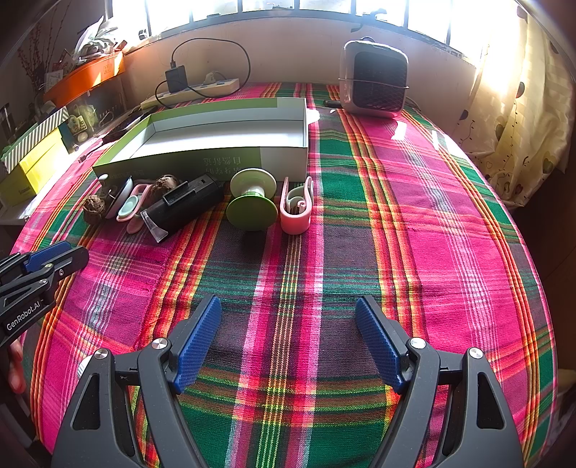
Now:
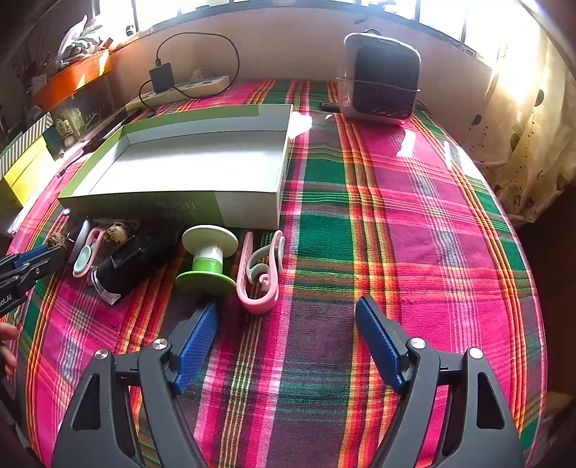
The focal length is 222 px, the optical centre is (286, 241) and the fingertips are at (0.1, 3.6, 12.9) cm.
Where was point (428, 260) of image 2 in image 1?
[423, 205]
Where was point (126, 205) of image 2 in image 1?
[171, 165]
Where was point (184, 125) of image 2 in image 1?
[208, 114]
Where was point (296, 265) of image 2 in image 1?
[323, 203]
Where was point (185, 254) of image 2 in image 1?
[230, 199]
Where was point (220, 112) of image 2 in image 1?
[241, 103]
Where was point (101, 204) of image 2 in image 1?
[142, 167]
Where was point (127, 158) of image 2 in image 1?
[155, 142]
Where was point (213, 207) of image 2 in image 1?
[256, 161]
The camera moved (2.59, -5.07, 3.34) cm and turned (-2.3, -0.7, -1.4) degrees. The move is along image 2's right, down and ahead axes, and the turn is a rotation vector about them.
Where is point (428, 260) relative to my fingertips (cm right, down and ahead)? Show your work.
Same point in image 1: (423, 205)
Lens distortion: too large to triangulate
Depth by eye ≈ 13.7 cm
Right of the camera ≈ 10.3 cm
Down from the camera ≈ 1.4 cm
Offset = (right, down, depth) - fingertips = (10.3, 1.4, 13.7) - (0.1, 3.6, 12.9) = (10.2, -2.2, 0.8) cm
Would the fingertips close on that exact spot? no
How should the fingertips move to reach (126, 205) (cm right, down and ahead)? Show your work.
Same point in image 1: (171, 165)
Lens distortion: too large to triangulate
Depth by eye ≈ 13.9 cm
Right of the camera ≈ -12.5 cm
Down from the camera ≈ -2.8 cm
Offset = (right, down, depth) - fingertips = (-12.5, -2.8, 13.9) - (0.1, 3.6, 12.9) = (-12.6, -6.4, 1.0) cm
Would the fingertips close on that exact spot? no
